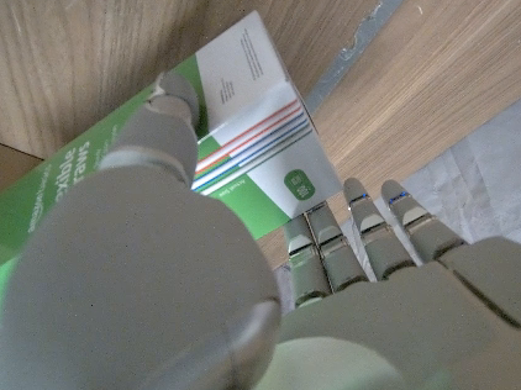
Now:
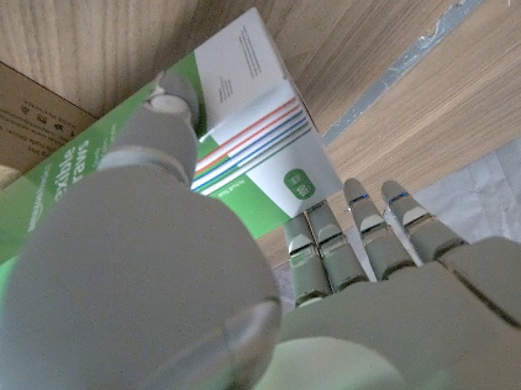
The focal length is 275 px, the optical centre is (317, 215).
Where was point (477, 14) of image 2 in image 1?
[392, 23]
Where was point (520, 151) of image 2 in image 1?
[472, 147]
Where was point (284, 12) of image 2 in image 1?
[195, 36]
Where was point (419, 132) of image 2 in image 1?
[367, 138]
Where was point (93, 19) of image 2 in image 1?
out of view
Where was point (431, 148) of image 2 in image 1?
[384, 152]
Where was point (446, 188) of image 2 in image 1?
[408, 188]
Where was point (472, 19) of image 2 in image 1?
[389, 28]
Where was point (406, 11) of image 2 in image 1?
[321, 26]
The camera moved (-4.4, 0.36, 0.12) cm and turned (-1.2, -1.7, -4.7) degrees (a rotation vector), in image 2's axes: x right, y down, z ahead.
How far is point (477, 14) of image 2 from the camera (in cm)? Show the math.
Match in image 1: (392, 23)
Lens distortion: small, but non-square pixels can throw off triangulation
Estimated depth ≈ 20.7 cm
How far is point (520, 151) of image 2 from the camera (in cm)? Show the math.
Match in image 1: (472, 147)
Lens distortion: small
Without the rotation = (472, 147) rotated by (1.2, 1.7, 4.7) degrees = (489, 153)
Disparity in x = 489 - 520 = -31 px
Pixels from centre = 489 - 317 = 172 px
Depth = (focal length · move right - pixels from centre · move ahead) / disparity = (275 · (-4.4) - 172 · 0.12) / (-31) = (-1210 - 20.64) / (-31) = -1230.64 / (-31) = 39.7 cm
